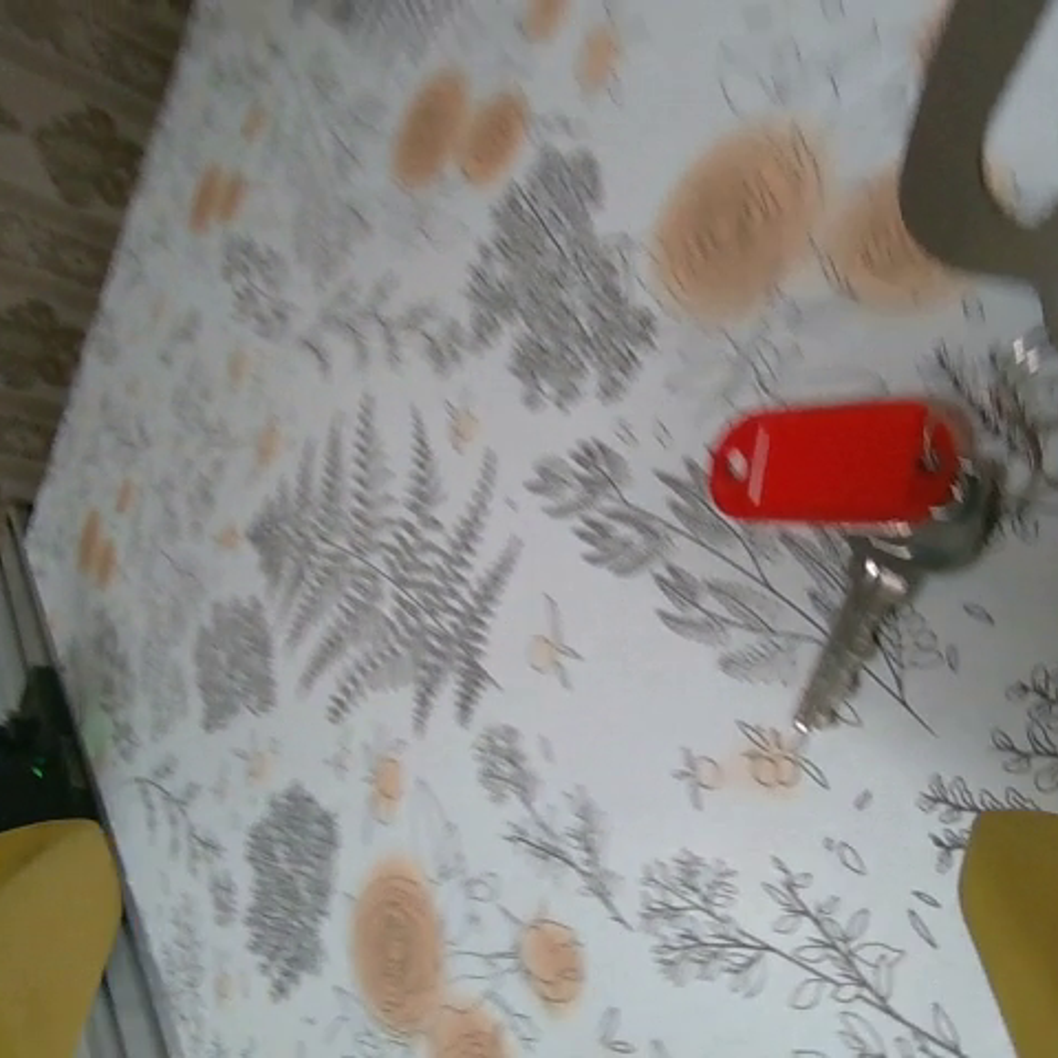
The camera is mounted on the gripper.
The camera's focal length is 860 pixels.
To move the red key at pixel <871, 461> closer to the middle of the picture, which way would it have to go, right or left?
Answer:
left
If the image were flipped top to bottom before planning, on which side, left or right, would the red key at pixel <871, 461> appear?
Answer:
right
